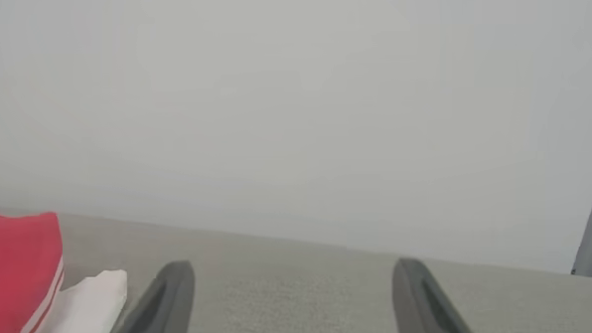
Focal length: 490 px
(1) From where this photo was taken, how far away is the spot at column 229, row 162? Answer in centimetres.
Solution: 64.5 cm
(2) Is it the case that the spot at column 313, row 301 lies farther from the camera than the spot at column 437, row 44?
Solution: nope
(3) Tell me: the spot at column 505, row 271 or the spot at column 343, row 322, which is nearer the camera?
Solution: the spot at column 343, row 322
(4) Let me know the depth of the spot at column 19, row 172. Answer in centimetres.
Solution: 70.6 cm
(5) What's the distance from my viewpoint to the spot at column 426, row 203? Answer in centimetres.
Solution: 62.2 cm
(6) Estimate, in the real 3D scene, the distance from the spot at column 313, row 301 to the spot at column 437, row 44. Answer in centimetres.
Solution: 32.4 cm
